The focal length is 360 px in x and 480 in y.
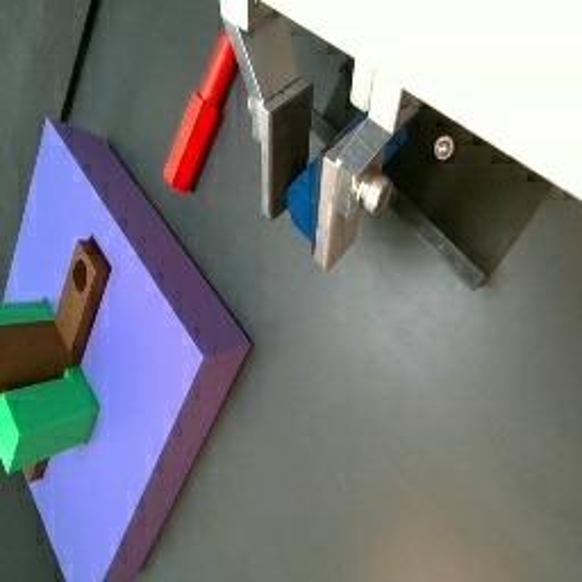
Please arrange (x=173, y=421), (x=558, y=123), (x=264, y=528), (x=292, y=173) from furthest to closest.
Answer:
(x=264, y=528)
(x=173, y=421)
(x=292, y=173)
(x=558, y=123)

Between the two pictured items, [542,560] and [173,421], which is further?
[173,421]

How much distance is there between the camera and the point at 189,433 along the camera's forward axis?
0.260 meters

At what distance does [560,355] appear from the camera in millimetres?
171

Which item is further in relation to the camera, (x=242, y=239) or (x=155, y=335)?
(x=242, y=239)

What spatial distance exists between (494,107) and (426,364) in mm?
158

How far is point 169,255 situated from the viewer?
0.274m

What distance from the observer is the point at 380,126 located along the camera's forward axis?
11.2cm

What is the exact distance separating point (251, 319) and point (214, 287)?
0.039 m

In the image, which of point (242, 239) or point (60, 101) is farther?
point (60, 101)

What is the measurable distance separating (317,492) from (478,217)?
16.3 centimetres

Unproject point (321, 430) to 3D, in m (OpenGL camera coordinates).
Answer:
(0.025, -0.069, -0.238)

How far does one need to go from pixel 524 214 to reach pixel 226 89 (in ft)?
0.687

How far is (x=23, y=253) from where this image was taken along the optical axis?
1.095ft

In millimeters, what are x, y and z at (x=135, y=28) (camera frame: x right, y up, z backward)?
(-137, 184, -325)

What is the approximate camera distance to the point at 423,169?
0.638ft

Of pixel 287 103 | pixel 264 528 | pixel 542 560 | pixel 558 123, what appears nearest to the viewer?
pixel 558 123

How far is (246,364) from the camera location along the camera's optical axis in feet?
0.882

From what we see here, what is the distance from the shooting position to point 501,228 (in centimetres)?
17.7

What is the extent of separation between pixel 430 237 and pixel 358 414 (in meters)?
0.105

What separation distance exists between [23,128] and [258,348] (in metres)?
0.326

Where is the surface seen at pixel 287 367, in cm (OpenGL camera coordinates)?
(0.2, -3.9, -25.1)

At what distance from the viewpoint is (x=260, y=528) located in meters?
0.266
